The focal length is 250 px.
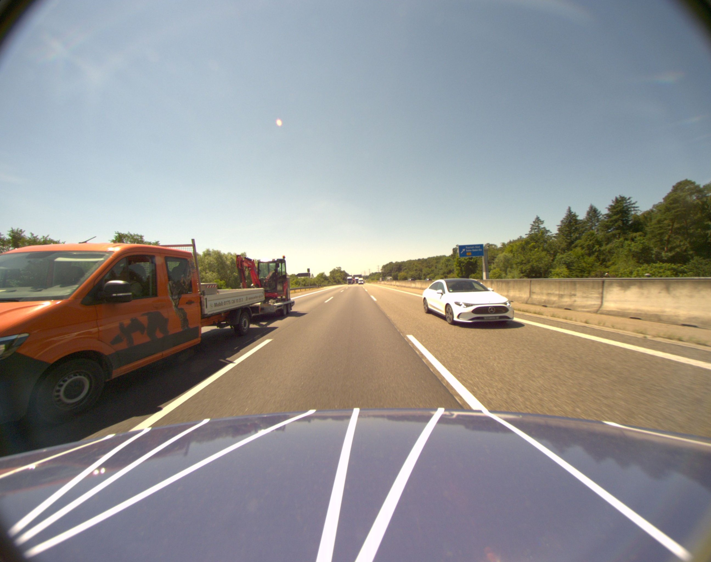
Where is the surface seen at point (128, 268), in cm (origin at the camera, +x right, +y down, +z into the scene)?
(-348, -23, 380)

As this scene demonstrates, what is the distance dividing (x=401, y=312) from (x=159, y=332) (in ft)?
31.7

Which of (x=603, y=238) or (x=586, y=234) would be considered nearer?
(x=603, y=238)

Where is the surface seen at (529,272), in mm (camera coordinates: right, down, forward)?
(35501, -2285, 51386)

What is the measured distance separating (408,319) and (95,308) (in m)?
8.93

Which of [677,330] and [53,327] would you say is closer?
[53,327]

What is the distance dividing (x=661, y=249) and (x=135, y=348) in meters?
74.8

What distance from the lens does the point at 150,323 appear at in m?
4.07

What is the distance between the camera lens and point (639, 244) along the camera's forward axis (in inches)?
1868

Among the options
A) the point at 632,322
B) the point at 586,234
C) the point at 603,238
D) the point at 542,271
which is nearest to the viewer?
the point at 632,322

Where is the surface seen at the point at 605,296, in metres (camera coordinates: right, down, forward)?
(8.36, 0.42, 8.40)

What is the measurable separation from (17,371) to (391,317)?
943 cm

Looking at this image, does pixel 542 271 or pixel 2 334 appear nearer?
pixel 2 334

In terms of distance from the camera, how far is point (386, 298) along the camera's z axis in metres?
21.2

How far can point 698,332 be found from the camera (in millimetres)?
5974

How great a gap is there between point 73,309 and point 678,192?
82655mm

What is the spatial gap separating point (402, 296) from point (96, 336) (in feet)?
69.4

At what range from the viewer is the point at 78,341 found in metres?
3.05

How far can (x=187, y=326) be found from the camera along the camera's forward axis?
488 centimetres

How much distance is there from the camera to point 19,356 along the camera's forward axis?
264 cm

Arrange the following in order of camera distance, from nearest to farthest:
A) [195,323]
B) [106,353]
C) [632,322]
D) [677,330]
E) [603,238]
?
[106,353]
[195,323]
[677,330]
[632,322]
[603,238]

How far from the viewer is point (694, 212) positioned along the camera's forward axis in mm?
48073

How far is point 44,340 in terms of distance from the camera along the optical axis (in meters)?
2.74
